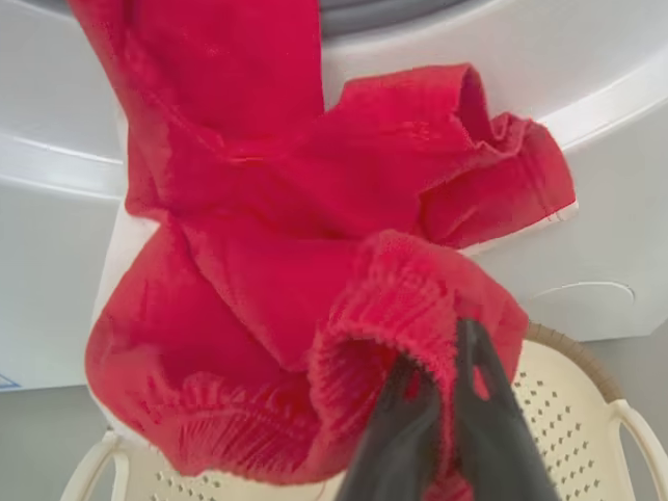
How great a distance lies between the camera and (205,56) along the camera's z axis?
17.3 centimetres

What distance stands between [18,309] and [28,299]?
16 mm

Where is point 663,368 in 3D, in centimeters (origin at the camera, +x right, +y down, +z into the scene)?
(30.6, 11.3, 42.5)

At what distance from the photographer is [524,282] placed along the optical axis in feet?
1.055

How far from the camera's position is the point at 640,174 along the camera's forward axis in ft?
0.767

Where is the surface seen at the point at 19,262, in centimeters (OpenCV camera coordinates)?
(-15.4, 0.6, 28.6)

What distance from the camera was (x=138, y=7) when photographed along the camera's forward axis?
0.539ft

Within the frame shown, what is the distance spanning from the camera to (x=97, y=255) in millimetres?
283

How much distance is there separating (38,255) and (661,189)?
32.2 centimetres

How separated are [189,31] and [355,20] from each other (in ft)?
0.196

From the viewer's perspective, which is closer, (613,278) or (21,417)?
(613,278)

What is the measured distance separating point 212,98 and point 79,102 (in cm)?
7.4

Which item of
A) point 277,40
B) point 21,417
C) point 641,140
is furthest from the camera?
point 21,417

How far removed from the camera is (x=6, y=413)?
44.4 centimetres

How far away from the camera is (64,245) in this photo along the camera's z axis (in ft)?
0.902

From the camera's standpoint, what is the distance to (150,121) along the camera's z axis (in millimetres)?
177

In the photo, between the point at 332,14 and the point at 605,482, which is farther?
the point at 605,482

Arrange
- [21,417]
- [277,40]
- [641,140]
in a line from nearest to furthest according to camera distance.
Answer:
[277,40] < [641,140] < [21,417]

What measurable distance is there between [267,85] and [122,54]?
0.043 meters

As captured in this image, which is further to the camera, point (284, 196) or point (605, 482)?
point (605, 482)

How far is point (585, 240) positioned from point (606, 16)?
0.141 meters

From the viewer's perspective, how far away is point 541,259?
0.301 meters

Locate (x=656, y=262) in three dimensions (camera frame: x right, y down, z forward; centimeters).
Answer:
(21.8, 0.9, 31.1)
